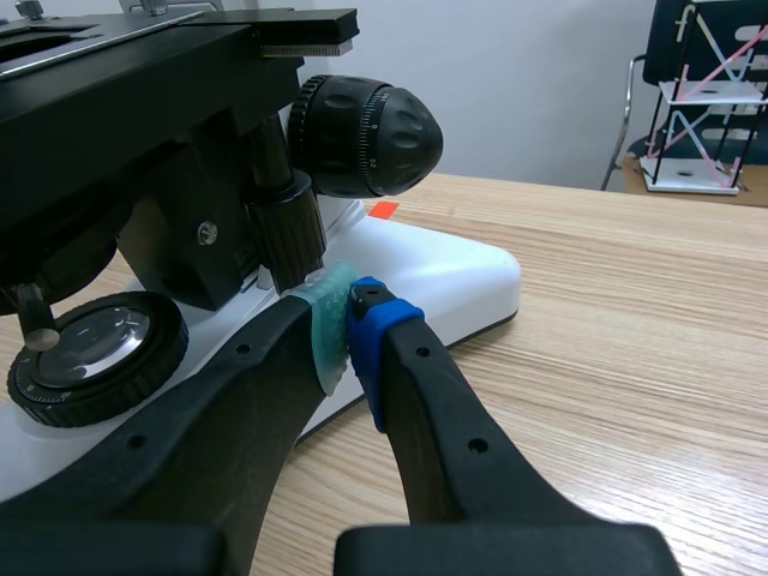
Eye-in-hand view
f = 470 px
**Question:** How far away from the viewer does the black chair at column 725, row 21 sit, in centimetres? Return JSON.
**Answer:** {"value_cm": 84.9}

